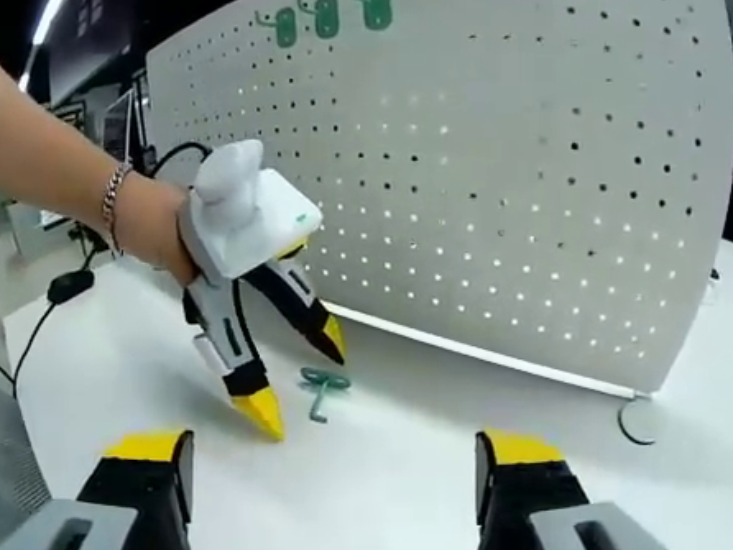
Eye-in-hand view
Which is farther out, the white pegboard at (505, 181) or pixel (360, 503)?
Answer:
white pegboard at (505, 181)
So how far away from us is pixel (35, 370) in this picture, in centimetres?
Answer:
26.7
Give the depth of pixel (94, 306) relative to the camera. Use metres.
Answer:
0.407
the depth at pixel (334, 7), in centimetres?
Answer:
24.3
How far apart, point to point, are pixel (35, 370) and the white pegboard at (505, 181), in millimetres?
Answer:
544
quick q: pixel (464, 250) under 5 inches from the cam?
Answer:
No.
